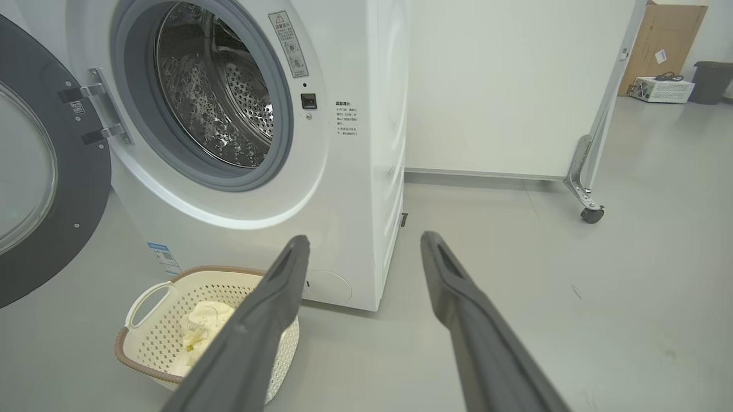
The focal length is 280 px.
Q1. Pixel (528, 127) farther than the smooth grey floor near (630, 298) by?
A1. 0.300 metres behind.

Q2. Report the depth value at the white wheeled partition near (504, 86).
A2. Estimated at 0.886 metres.

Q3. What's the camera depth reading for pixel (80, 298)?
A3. It's roughly 0.714 metres from the lens.

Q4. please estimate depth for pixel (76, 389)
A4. Its depth is about 0.520 metres.

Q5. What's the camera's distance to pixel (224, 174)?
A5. 0.536 metres from the camera.

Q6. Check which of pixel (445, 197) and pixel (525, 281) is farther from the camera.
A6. pixel (445, 197)

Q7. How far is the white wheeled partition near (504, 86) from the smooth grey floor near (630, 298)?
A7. Around 0.664 metres.

